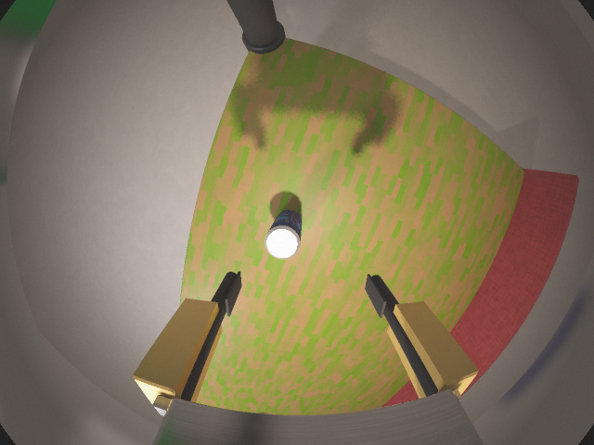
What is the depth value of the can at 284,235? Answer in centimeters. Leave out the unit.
32.1
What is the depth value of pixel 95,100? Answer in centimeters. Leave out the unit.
102.8
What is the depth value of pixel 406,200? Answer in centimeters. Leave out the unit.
43.3
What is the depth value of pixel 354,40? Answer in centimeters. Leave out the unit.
92.6
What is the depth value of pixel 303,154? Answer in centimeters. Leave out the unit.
42.1
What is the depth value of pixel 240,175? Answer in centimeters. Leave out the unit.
43.6
